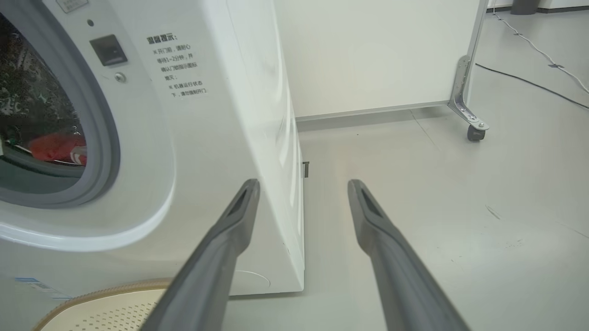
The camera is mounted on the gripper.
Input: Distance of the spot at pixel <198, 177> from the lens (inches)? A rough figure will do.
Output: Maybe 8 in.
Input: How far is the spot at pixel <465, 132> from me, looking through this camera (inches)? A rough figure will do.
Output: Roughly 28 in from the viewpoint.
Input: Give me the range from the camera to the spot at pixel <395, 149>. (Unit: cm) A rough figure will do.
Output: About 69 cm from the camera.
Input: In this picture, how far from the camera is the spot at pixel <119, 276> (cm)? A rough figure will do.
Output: It's about 35 cm away.
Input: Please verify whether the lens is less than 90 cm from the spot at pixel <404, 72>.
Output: yes
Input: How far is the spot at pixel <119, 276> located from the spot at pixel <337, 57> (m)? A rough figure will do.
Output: Around 0.71 m, point to point.
